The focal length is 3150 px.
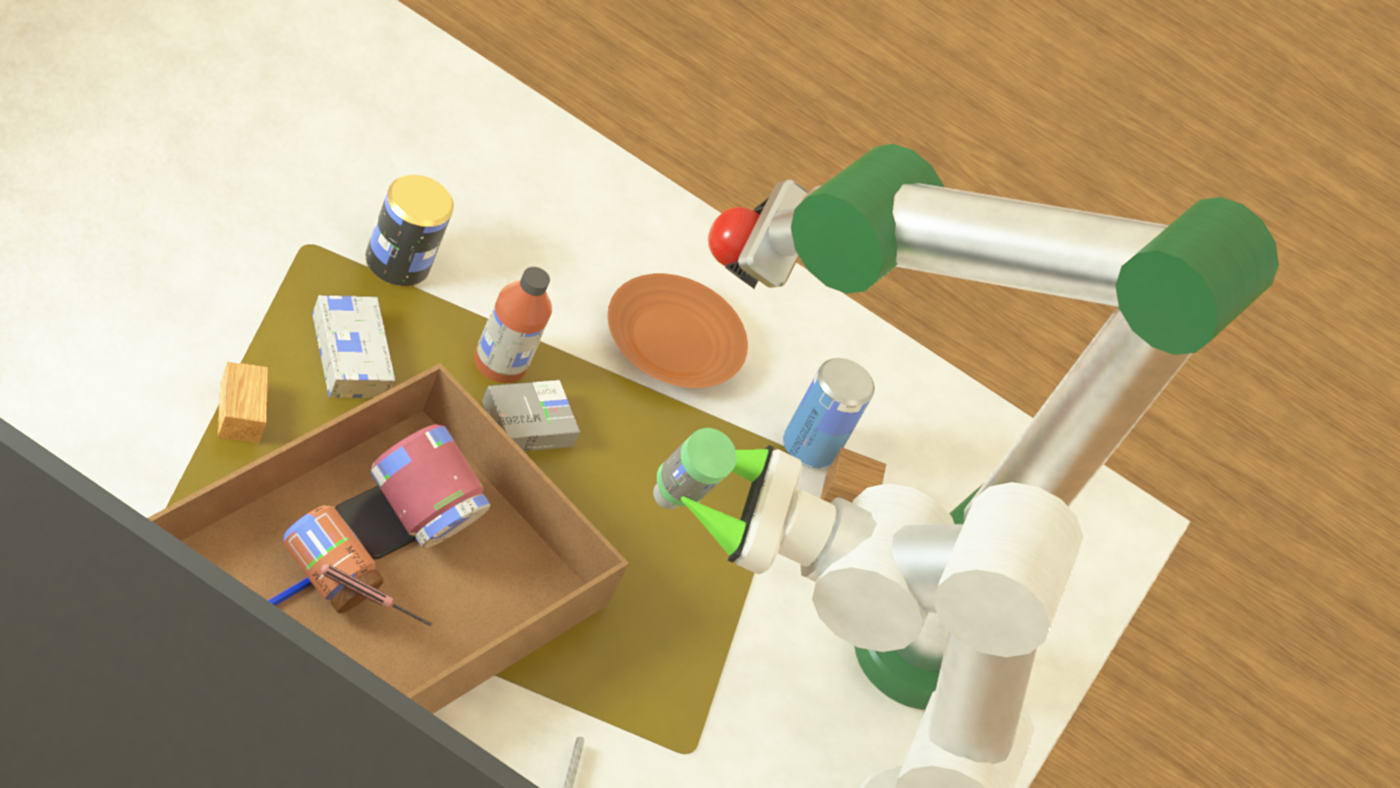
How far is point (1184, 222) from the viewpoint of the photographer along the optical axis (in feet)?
9.39

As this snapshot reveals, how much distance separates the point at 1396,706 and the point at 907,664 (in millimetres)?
1517

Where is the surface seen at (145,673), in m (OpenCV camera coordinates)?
(-0.482, 0.243, 2.743)

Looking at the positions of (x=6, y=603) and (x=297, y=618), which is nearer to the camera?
(x=6, y=603)

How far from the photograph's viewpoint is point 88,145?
11.299ft

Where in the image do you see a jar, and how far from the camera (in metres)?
(430,485), 3.171 metres

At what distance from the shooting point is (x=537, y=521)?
329.0cm

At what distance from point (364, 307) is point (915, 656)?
2.280 ft

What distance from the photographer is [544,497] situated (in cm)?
326.4

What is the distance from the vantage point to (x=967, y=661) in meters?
2.94

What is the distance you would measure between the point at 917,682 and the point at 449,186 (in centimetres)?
79.4

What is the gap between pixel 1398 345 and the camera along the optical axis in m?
5.09

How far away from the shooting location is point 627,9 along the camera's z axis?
16.420 feet

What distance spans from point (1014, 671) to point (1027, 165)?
2238 mm

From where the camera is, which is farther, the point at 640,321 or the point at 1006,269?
the point at 640,321

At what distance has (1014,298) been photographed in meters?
4.87

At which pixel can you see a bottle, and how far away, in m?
(515, 327), 3.349 m

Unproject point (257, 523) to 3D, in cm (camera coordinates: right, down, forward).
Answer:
(-44.8, 13.1, 319.1)

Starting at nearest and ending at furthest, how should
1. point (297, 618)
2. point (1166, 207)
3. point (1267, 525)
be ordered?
1. point (297, 618)
2. point (1267, 525)
3. point (1166, 207)
